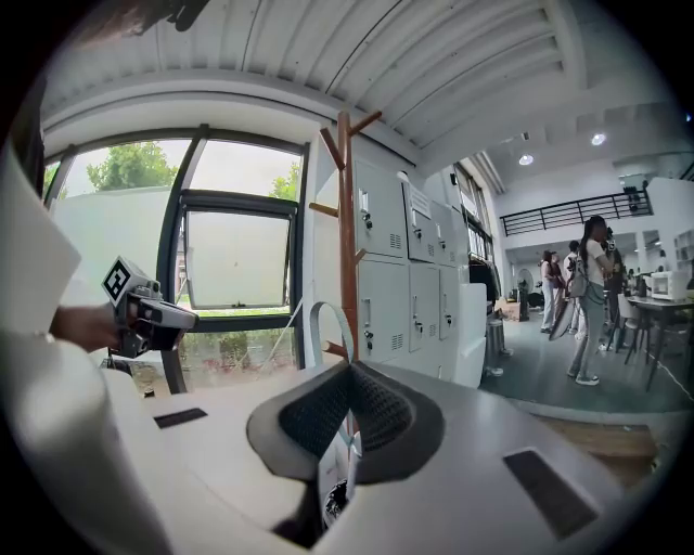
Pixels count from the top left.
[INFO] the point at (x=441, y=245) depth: 97.0 cm
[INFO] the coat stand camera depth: 32.4 cm
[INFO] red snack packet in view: no
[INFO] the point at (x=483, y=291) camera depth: 125.7 cm
